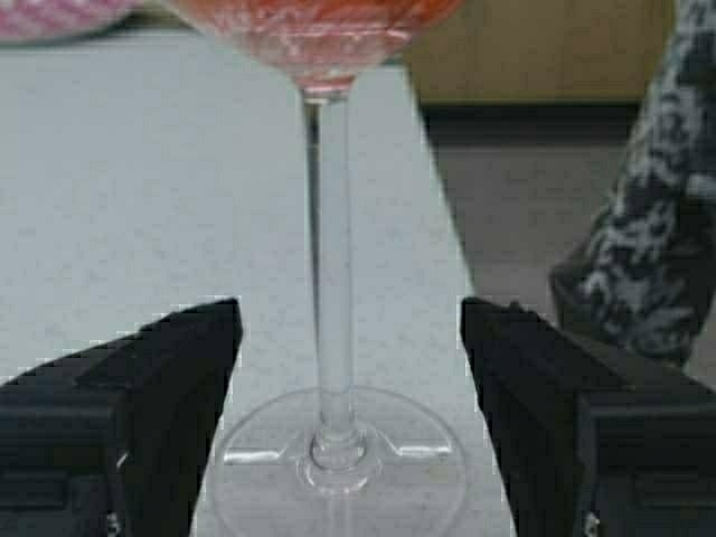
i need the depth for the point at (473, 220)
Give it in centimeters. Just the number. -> 231.4
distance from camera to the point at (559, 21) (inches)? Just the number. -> 119.9
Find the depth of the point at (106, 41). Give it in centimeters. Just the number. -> 68.6
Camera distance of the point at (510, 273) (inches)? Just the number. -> 79.0
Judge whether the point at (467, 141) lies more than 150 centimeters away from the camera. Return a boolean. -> true
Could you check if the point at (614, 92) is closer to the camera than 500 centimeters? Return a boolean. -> true
